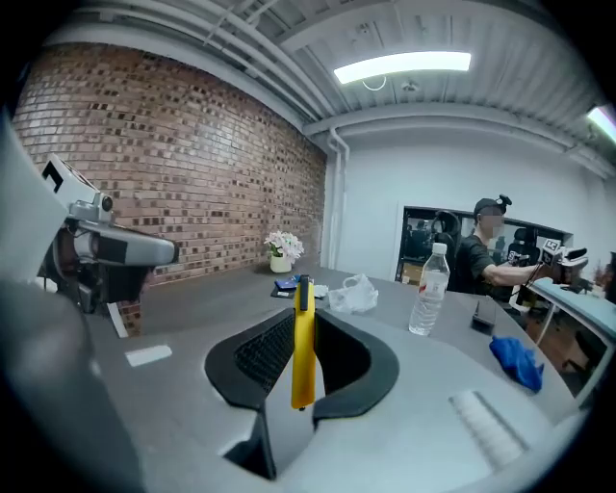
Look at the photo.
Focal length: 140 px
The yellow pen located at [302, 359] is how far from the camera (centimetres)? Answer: Depth: 9.0 cm.
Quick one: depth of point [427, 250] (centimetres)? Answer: The camera is 182.8 cm from point [427, 250].
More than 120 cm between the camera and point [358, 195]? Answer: Yes.
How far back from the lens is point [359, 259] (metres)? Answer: Approximately 2.302 m.
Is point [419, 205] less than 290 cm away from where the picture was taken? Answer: Yes.
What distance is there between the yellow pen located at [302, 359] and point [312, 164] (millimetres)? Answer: I get 2501 mm.
